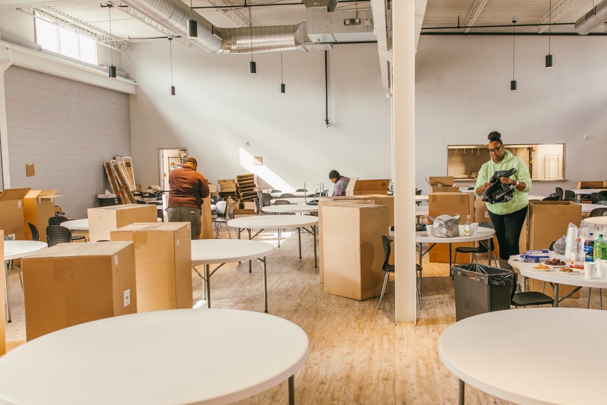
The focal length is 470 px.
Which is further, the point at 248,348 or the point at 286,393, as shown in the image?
the point at 286,393

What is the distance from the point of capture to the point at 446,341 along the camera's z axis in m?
1.79

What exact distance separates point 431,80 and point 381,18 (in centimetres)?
638

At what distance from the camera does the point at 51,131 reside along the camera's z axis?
1094 centimetres

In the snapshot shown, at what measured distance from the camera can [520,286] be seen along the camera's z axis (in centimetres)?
455

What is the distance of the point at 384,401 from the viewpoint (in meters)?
2.79

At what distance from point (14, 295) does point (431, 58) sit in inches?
423

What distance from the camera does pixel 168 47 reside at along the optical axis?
1357cm

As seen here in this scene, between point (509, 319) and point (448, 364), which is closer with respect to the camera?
point (448, 364)

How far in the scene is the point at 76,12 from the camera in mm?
10881

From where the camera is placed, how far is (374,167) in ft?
42.2

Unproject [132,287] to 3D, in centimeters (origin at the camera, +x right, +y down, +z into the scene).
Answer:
(-93, 46, 265)

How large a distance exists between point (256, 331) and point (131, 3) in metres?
6.23

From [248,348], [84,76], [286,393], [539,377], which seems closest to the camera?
[539,377]

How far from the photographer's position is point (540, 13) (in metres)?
10.9

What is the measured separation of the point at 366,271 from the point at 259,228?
4.07 feet

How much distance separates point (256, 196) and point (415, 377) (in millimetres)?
8487

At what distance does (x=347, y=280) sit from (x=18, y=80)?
338 inches

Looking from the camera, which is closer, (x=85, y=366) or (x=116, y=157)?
(x=85, y=366)

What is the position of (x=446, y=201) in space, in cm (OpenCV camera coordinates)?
(194, -1, 627)

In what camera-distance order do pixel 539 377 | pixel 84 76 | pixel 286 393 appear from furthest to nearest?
pixel 84 76 > pixel 286 393 > pixel 539 377

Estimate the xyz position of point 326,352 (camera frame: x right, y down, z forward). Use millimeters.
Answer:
(182, 1144, 3606)

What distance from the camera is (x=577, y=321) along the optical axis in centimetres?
198
